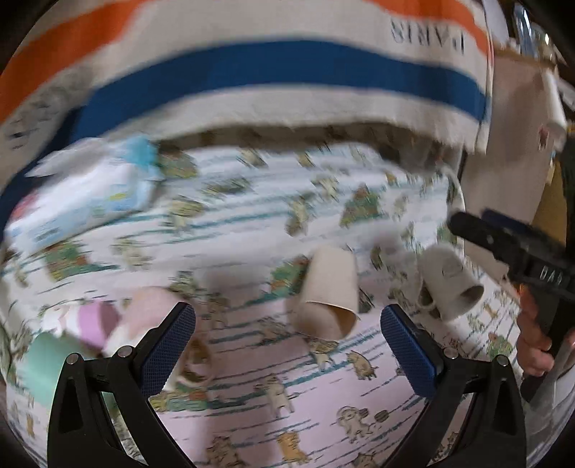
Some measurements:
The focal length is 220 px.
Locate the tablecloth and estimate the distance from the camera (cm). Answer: [251, 395], 19 cm
